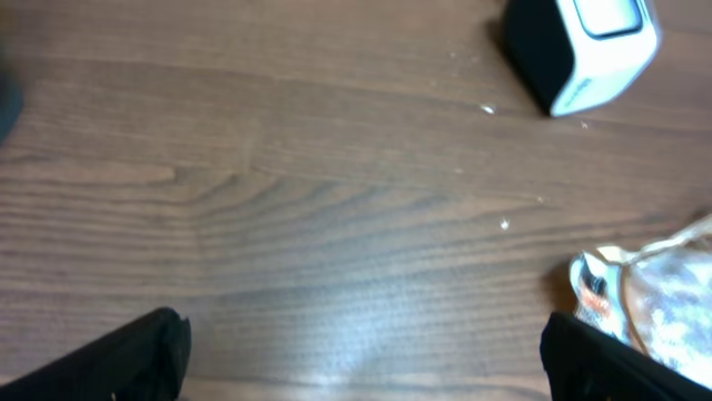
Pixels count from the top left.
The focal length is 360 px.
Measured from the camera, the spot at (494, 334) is 8.9 in away.
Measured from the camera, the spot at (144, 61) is 10.5 in away.
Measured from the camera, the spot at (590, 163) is 12.1 in away.
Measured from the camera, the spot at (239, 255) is 8.6 in away.
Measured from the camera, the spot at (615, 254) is 9.7 in away.
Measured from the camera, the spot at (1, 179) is 8.3 in away.
